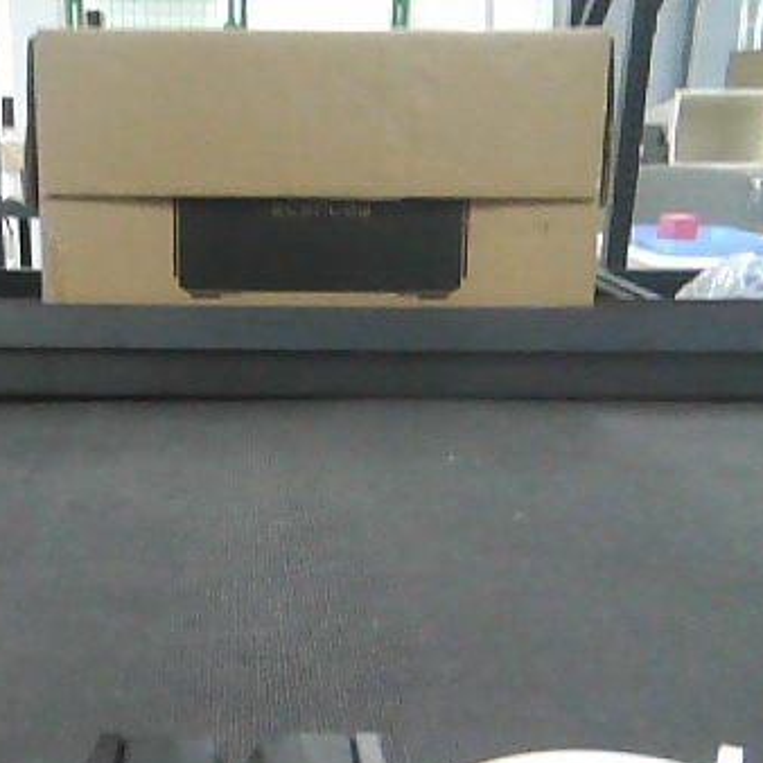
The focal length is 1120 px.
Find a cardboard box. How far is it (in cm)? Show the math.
Pixel: (233, 168)
Edges: (34, 168), (601, 168)
Apparent size = 601 - 34 = 567 px
Real size ≈ 45.8 cm
Distance = focal length × real size / apparent size = 1120 × 45.8 / 567 = 90.5 cm
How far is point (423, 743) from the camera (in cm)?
43.2
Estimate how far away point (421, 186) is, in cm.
90.3
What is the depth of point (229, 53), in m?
0.884
